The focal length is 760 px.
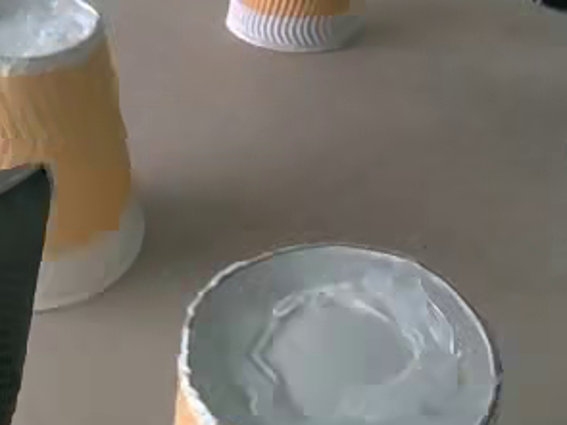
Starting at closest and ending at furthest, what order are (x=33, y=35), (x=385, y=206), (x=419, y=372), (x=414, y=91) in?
(x=419, y=372)
(x=33, y=35)
(x=385, y=206)
(x=414, y=91)

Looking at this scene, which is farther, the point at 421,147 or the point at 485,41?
the point at 485,41

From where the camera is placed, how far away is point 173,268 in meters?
0.255

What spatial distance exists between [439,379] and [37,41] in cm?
16.0

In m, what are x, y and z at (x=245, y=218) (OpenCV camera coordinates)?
(-0.014, 0.002, 0.280)

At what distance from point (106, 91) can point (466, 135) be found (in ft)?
0.542

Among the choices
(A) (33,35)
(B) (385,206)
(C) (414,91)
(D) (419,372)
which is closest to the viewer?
(D) (419,372)

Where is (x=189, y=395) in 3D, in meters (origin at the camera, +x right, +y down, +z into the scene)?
(-0.015, 0.029, 0.121)

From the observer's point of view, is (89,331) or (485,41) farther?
(485,41)

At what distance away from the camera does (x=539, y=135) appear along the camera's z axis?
33.5 centimetres

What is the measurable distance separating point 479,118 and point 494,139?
0.018m

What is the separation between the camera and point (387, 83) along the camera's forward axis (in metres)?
0.366

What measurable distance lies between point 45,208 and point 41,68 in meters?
0.129

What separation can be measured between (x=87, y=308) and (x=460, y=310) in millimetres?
140

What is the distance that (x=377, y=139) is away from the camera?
327mm

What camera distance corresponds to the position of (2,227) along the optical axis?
8.3 centimetres

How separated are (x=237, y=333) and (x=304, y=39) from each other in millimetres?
284

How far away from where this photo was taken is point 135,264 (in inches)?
10.04

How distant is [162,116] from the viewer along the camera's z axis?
333 millimetres

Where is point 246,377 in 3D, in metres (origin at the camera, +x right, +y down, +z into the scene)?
(-0.006, 0.026, 0.123)

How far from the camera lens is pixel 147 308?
240 millimetres

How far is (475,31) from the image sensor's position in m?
0.414

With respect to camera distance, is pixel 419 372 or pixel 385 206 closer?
pixel 419 372
